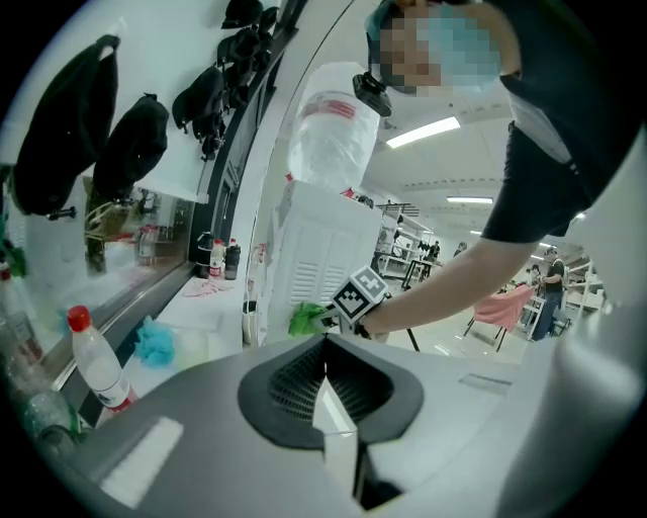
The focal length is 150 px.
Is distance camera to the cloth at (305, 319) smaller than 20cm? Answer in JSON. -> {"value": false}
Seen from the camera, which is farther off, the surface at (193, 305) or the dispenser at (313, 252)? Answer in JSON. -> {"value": "surface at (193, 305)"}
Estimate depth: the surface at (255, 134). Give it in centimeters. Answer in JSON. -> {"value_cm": 144.9}
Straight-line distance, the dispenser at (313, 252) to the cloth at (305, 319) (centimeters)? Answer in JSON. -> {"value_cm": 16.8}
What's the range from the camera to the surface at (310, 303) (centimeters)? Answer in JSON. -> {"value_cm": 38.1}
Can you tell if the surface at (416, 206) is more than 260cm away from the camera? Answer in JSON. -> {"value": true}
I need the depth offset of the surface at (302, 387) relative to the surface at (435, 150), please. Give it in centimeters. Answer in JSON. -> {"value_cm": -203.9}
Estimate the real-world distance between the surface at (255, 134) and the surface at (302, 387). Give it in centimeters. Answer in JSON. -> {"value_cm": 224.6}
